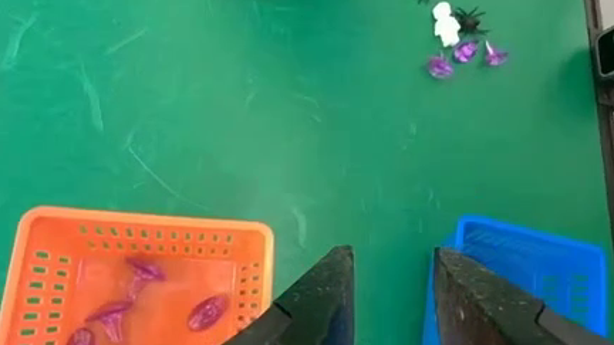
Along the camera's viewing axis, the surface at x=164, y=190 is 28.8 cm out.
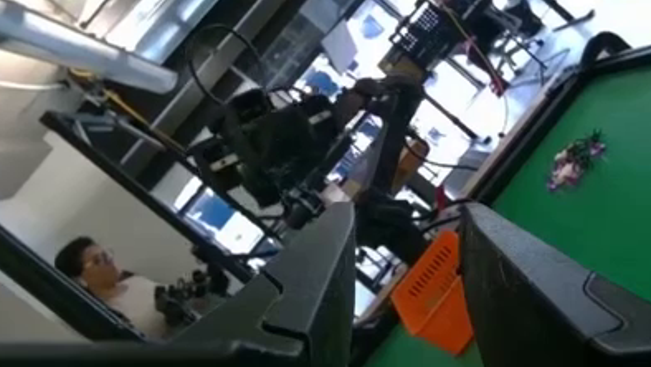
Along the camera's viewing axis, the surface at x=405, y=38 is 386.7 cm out.
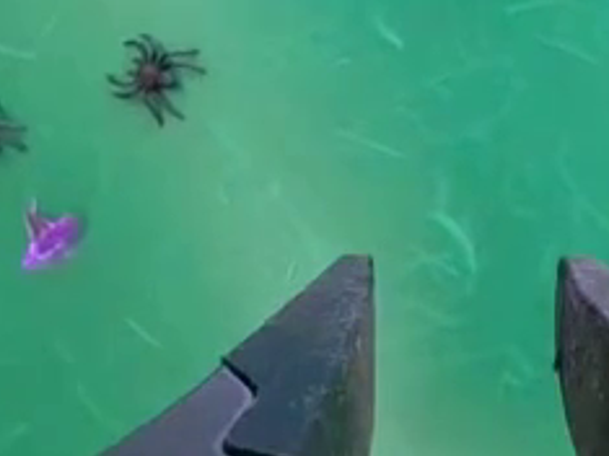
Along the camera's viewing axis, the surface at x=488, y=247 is 26.4 cm out.
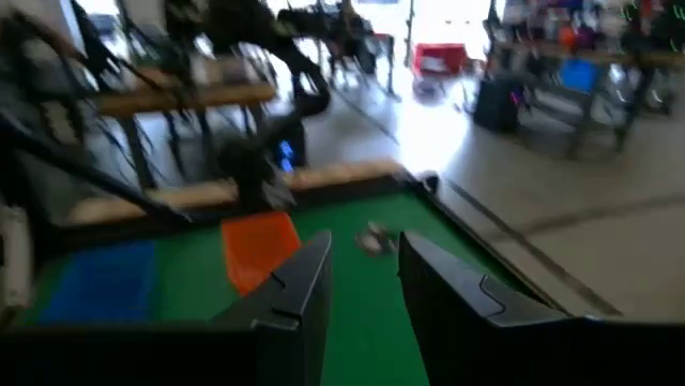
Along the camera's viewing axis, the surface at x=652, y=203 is 241.6 cm out.
